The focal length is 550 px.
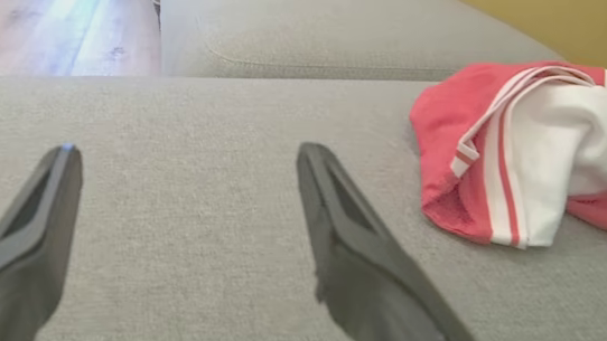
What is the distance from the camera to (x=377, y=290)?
79 mm

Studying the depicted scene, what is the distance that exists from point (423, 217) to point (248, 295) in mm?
119

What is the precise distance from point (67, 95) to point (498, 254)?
31.5 centimetres

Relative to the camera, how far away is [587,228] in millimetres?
340

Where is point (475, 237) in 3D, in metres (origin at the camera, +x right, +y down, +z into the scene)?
(0.086, 0.033, 0.308)

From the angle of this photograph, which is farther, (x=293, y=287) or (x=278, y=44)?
(x=278, y=44)

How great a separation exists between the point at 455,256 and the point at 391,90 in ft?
0.781

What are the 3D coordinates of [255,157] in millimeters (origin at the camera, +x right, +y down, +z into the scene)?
(-30, -9, 350)

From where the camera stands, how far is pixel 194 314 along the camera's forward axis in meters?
0.236

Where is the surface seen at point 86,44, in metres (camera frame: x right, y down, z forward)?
(-0.686, -0.404, 1.632)

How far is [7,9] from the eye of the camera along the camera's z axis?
185.2 cm

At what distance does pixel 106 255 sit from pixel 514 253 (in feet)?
0.677

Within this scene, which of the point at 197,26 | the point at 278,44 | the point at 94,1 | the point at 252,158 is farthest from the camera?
the point at 94,1

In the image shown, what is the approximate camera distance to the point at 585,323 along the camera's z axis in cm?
27.9

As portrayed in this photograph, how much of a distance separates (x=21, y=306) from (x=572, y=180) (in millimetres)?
326

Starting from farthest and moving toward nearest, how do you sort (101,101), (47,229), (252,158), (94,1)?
(94,1), (101,101), (252,158), (47,229)

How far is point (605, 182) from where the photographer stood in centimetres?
32.9

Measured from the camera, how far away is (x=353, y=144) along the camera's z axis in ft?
1.264

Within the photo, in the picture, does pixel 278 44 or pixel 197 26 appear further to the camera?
pixel 197 26

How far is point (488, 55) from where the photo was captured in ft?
2.569

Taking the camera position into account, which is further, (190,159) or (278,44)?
(278,44)

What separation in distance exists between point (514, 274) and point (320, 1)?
64.3 cm

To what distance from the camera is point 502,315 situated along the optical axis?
0.272 metres
